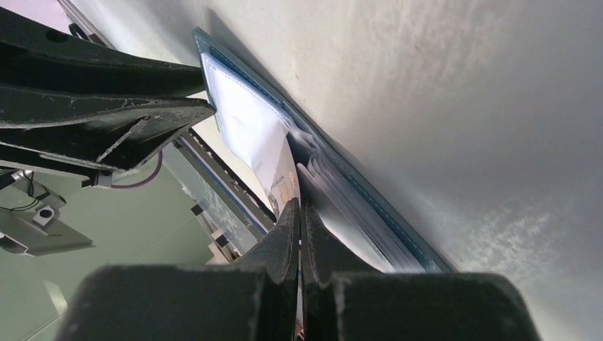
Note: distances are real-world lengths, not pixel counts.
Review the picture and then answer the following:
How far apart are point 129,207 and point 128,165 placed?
1.313 meters

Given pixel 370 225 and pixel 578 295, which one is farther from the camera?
pixel 370 225

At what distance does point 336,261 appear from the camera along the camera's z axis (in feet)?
0.251

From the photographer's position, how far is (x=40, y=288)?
53.17 inches

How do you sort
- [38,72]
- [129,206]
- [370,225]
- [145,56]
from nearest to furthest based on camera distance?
[370,225], [38,72], [145,56], [129,206]

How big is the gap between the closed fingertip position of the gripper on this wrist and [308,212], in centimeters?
2.6

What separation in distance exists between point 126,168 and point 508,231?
20.6 centimetres

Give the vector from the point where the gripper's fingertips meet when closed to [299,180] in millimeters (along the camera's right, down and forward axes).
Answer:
(-1, -12, -3)

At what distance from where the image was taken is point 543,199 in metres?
0.070

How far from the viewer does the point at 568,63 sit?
5.2cm

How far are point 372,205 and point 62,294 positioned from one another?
178.9 cm

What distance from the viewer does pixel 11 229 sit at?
700mm

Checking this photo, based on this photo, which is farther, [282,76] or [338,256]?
[282,76]

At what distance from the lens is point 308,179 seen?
140 mm

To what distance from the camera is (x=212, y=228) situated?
3.053ft

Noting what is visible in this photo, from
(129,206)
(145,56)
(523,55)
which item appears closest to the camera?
(523,55)

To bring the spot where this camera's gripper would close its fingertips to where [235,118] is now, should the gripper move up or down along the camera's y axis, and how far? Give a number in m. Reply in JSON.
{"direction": "up", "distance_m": 0.047}

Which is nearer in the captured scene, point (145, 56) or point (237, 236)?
point (145, 56)

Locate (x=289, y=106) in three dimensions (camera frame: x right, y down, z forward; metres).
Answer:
(-0.006, -0.027, 0.130)

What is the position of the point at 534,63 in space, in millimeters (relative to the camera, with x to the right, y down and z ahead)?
(43, -20, 56)

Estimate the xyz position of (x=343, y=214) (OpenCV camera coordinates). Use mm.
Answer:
(17, 19, 132)

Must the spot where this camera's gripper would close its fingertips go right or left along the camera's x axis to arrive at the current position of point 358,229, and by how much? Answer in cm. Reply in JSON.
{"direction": "right", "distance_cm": 2.4}

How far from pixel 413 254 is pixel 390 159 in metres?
0.041

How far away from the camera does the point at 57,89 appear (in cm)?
17.0

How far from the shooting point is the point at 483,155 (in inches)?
2.98

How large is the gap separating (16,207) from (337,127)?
101.0 cm

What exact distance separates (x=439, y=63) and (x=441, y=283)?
0.182ft
